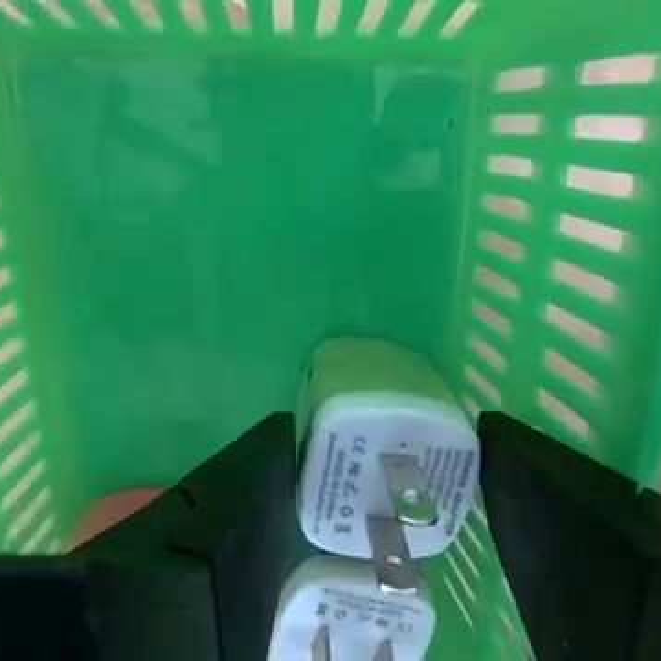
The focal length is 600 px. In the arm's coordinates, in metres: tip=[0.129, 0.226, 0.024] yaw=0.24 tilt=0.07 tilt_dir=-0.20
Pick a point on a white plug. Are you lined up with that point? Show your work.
White plug: pixel (384, 458)
Spot straight below the gripper: (386, 434)
Error right in the picture ≈ -0.002 m
Error up in the picture ≈ 0.005 m (measured parallel to the ground, though from here the point appears below the landing spot)
Picture right, in the arm's axes = (cos(yaw), sin(yaw)) = (cos(0.24), sin(0.24)) = (0.971, 0.238)
Picture up, in the arm's axes = (-sin(yaw), cos(yaw)) = (-0.238, 0.971)
Move = error right * picture right + error up * picture up = -0.002 * (0.971, 0.238) + 0.005 * (-0.238, 0.971) = (-0.003, 0.004) m
New position = tip + move = (0.129, 0.226) + (-0.003, 0.004) = (0.126, 0.230) m
Length of the move = sqrt((-0.003)^2 + 0.004^2) = 0.005 m
Lined up (within 0.02 m)? 0.005 < 0.02, so yes
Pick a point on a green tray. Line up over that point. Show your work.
Green tray: pixel (197, 202)
Spot straight below the gripper: (386, 434)
Error right in the picture ≈ -0.034 m
Error up in the picture ≈ 0.038 m
Picture right, in the arm's axes = (cos(yaw), sin(yaw)) = (cos(0.24), sin(0.24)) = (0.971, 0.238)
Picture up, in the arm's axes = (-sin(yaw), cos(yaw)) = (-0.238, 0.971)
Move = error right * picture right + error up * picture up = -0.034 * (0.971, 0.238) + 0.038 * (-0.238, 0.971) = (-0.042, 0.029) m
New position = tip + move = (0.129, 0.226) + (-0.042, 0.029) = (0.087, 0.255) m
Length of the move = sqrt((-0.042)^2 + 0.029^2) = 0.051 m
Lined up to begin with (within 0.02 m)? 0.051 >= 0.02, so no
